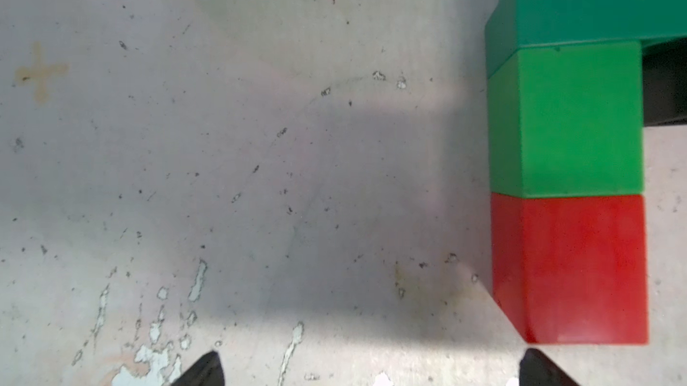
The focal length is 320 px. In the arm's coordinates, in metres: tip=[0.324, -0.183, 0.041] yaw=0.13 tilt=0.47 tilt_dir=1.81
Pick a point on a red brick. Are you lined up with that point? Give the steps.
Red brick: at (570, 268)
Going straight down, the gripper lands at: (375, 311)
Gap right in the image ≈ 0.055 m
Gap up in the image ≈ 0.025 m
Image right, in the arm's axes = (cos(yaw), sin(yaw)) = (cos(0.13), sin(0.13)) = (0.992, 0.130)
Image up, in the arm's axes = (-sin(yaw), cos(yaw)) = (-0.130, 0.992)
Move = gap right · image right + gap up · image up = 0.055 · (0.992, 0.130) + 0.025 · (-0.130, 0.992) = (0.051, 0.032) m
New position = tip + move = (0.324, -0.183) + (0.051, 0.032) = (0.375, -0.151) m
Length of the move = √(0.051² + 0.032²) = 0.060 m
Lined up (within 0.02 m)? 0.060 ≥ 0.02, so no
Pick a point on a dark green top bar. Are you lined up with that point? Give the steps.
Dark green top bar: at (635, 0)
Going straight down, the gripper lands at: (375, 311)
Gap right in the image ≈ 0.072 m
Gap up in the image ≈ 0.092 m
Image right, in the arm's axes = (cos(yaw), sin(yaw)) = (cos(0.13), sin(0.13)) = (0.992, 0.130)
Image up, in the arm's axes = (-sin(yaw), cos(yaw)) = (-0.130, 0.992)
Move = gap right · image right + gap up · image up = 0.072 · (0.992, 0.130) + 0.092 · (-0.130, 0.992) = (0.059, 0.101) m
New position = tip + move = (0.324, -0.183) + (0.059, 0.101) = (0.383, -0.082) m
Length of the move = √(0.059² + 0.101²) = 0.117 m
Lined up (within 0.02 m)? 0.117 ≥ 0.02, so no
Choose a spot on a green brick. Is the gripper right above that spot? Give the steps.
Green brick: at (568, 117)
Going straight down, the gripper lands at: (375, 311)
Gap right in the image ≈ 0.055 m
Gap up in the image ≈ 0.063 m
Image right, in the arm's axes = (cos(yaw), sin(yaw)) = (cos(0.13), sin(0.13)) = (0.992, 0.130)
Image up, in the arm's axes = (-sin(yaw), cos(yaw)) = (-0.130, 0.992)
Move = gap right · image right + gap up · image up = 0.055 · (0.992, 0.130) + 0.063 · (-0.130, 0.992) = (0.046, 0.070) m
New position = tip + move = (0.324, -0.183) + (0.046, 0.070) = (0.370, -0.113) m
Length of the move = √(0.046² + 0.070²) = 0.084 m
Lined up (within 0.02 m)? 0.084 ≥ 0.02, so no
